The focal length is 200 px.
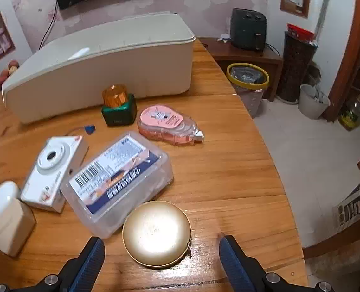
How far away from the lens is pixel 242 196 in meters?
0.158

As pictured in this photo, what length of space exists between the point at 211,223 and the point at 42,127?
271mm

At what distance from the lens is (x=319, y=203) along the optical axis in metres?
0.772

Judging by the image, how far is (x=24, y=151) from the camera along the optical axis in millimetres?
214

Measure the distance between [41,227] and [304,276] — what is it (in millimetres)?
241

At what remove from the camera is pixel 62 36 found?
104.6 centimetres

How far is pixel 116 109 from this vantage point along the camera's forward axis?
20.8 centimetres

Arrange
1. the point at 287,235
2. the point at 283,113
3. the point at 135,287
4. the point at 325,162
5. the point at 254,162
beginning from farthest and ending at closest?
the point at 283,113, the point at 325,162, the point at 254,162, the point at 287,235, the point at 135,287

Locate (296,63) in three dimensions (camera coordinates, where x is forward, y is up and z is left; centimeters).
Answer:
(104.8, 58.7, -76.3)

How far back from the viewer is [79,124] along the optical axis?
23.6 centimetres

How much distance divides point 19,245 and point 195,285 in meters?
0.165

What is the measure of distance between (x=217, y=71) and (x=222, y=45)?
3.327 ft

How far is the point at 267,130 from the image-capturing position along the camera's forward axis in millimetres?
1098

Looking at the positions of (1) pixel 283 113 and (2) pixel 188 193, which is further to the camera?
(1) pixel 283 113

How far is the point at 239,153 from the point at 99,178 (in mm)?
133

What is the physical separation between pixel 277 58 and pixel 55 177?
1.323m

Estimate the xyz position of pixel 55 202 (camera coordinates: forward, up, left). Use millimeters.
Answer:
(143, -46, 110)

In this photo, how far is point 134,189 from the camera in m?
0.131

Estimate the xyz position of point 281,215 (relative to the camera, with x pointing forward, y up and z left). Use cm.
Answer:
(14.5, -5.5, -8.9)

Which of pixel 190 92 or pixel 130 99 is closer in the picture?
pixel 130 99

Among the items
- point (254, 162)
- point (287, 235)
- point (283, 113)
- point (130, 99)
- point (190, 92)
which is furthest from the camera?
point (283, 113)

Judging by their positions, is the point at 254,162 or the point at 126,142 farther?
the point at 254,162

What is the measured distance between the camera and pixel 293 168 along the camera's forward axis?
2.998 feet
